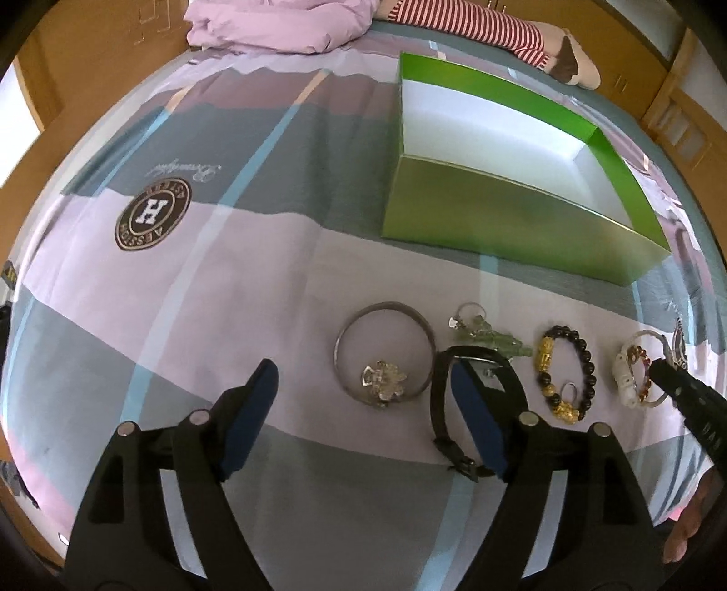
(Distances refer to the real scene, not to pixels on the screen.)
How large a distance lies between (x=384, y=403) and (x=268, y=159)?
0.214m

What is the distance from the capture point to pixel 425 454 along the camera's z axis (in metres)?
0.134

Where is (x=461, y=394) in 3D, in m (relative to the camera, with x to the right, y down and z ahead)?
(0.039, 0.042, 0.103)

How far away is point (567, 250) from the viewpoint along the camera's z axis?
0.559 feet

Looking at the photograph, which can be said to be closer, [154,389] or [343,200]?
[154,389]

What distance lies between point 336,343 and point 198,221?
141mm

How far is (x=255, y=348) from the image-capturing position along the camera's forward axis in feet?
0.491

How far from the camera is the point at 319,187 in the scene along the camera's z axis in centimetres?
20.6

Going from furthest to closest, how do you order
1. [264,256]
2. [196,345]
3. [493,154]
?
1. [493,154]
2. [264,256]
3. [196,345]

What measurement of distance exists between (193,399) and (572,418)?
245 millimetres

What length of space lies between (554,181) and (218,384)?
0.369 metres

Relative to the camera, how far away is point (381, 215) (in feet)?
0.657

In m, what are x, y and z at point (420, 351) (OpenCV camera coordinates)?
(0.034, 0.036, 0.160)

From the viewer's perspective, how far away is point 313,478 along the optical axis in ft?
0.402

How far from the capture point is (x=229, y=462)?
64 millimetres

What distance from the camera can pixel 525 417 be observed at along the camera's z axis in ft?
0.235

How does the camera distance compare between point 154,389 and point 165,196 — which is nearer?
point 154,389
